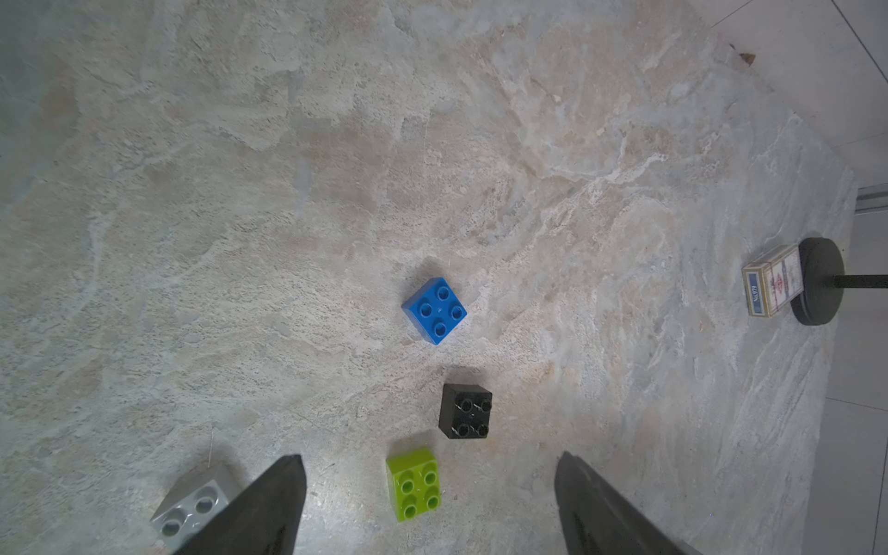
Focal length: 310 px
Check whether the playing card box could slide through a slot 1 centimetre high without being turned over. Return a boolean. False
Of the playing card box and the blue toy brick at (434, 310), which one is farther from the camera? The playing card box.
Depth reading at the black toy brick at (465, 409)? 21.3 centimetres.
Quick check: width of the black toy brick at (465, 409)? 3.5 centimetres.
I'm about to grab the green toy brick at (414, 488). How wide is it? 3.2 centimetres.
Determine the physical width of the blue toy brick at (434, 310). 3.3 centimetres.
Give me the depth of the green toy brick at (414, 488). 20.2 centimetres.
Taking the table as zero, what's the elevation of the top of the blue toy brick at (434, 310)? 2.1 centimetres.
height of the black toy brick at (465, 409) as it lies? 2.1 centimetres.
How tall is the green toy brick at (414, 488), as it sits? 2.1 centimetres.
